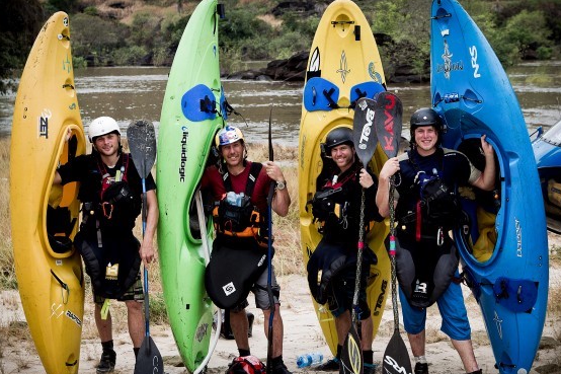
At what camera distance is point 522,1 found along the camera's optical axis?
60.3 m

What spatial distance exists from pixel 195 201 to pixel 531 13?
5590 centimetres

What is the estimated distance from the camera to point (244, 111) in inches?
1130

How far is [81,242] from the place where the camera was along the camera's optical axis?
5187 millimetres

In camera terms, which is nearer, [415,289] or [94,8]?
[415,289]

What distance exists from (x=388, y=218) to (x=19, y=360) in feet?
9.11

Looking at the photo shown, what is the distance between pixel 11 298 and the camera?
285 inches

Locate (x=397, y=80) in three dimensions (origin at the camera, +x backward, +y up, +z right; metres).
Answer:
(-37.51, 4.92, 5.41)

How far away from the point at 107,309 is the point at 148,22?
6085 cm

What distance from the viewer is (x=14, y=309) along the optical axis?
6.99m

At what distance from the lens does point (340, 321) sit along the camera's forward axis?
209 inches

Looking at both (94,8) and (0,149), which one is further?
(94,8)

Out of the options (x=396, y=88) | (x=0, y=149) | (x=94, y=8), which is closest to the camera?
(x=0, y=149)

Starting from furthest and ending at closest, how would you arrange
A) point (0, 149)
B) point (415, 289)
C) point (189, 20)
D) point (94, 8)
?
1. point (94, 8)
2. point (0, 149)
3. point (189, 20)
4. point (415, 289)

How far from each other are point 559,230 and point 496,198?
730mm

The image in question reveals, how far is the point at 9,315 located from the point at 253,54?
170 ft

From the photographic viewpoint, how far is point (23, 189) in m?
5.25

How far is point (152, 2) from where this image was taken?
64.3m

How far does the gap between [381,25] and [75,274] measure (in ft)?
115

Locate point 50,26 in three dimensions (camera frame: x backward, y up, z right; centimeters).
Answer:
(-567, 111, -160)

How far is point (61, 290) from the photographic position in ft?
17.5

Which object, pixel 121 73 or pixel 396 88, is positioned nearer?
pixel 396 88

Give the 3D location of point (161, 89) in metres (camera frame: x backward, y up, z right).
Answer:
(-38.71, 4.63, -5.66)
